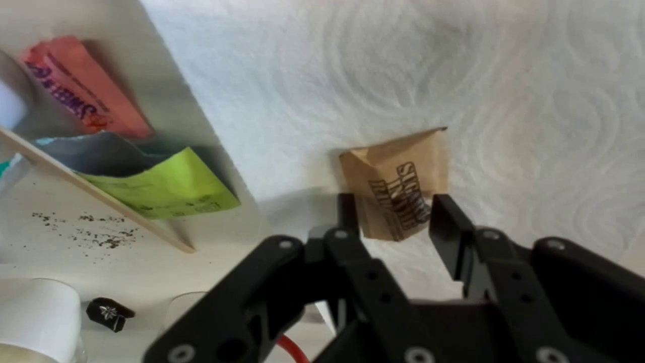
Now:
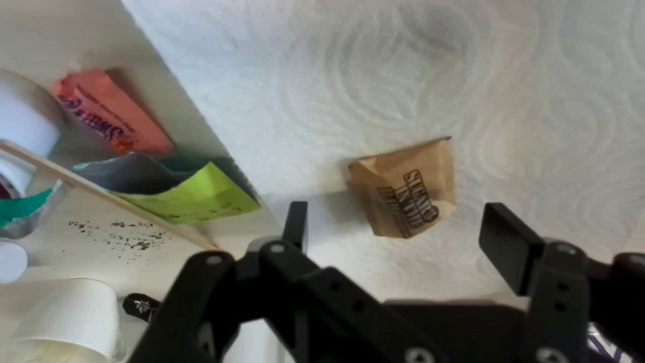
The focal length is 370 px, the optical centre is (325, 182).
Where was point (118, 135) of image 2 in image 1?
[91, 114]
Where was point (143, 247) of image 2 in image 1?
[112, 245]
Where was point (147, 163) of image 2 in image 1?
[119, 143]
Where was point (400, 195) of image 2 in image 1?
[393, 190]
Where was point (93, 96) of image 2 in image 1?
[65, 66]
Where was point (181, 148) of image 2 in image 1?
[159, 134]
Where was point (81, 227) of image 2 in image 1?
[46, 219]
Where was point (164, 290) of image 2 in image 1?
[133, 295]
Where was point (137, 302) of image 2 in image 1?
[102, 308]
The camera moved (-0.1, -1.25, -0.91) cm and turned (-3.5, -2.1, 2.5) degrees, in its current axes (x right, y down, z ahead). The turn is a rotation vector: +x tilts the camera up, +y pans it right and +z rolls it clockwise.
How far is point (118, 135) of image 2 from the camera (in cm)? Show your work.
Match in image 1: (91, 114)
Lens distortion: small
With the camera's turn undone = (91, 114) rotated by (3.5, 2.1, -2.5) degrees = (104, 102)
Shift in y = 102 − 135 = -33 px
Pixels from centre = 102 − 182 = -80 px
Depth = (focal length × move down − pixels from centre × move ahead) / shift = (370 × (-1.25) − (-80) × (-0.91)) / (-33) = (-462.5 − 72.8) / (-33) = -535.3 / (-33) = 16.2 cm
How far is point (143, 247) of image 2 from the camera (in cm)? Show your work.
Match in image 1: (112, 245)
Lens distortion: small
With the camera's turn undone = (112, 245) rotated by (3.5, 2.1, -2.5) degrees = (134, 230)
Shift in y = 230 − 247 = -17 px
Pixels from centre = 230 − 182 = 48 px
Depth = (focal length × move down − pixels from centre × move ahead) / shift = (370 × (-1.25) − 48 × (-0.91)) / (-17) = (-462.5 − (-43.68)) / (-17) = -418.82 / (-17) = 24.6 cm
